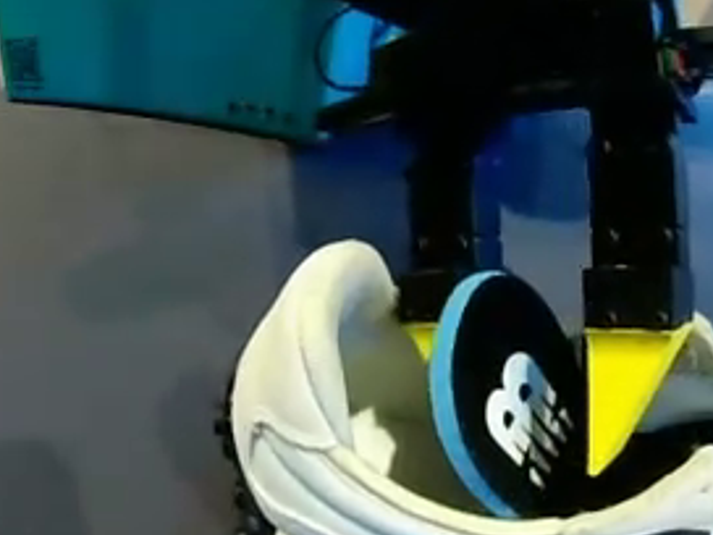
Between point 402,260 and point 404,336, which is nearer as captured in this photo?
point 404,336

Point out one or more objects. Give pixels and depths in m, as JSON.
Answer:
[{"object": "insole", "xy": [499, 415], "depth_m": 0.120}]

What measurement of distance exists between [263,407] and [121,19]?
0.326 metres

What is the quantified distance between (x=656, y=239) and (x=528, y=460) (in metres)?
0.061

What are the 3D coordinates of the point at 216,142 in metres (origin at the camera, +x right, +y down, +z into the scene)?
(-0.096, -0.086, 0.362)

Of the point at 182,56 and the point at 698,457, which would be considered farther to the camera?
the point at 182,56

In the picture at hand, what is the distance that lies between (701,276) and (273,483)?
0.330 m

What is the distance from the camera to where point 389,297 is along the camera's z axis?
15.3 cm

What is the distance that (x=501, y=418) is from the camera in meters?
0.120

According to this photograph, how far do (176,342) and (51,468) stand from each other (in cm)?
8.2

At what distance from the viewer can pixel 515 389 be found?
12.5 cm

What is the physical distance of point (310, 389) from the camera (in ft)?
0.394

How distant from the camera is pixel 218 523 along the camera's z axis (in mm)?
192

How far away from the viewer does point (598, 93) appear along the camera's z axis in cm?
11.1

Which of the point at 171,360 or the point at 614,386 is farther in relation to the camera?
the point at 171,360

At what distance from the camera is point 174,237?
0.973 feet

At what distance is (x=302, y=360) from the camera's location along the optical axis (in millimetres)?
122

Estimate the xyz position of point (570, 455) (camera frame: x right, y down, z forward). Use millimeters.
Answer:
(55, 49, 131)
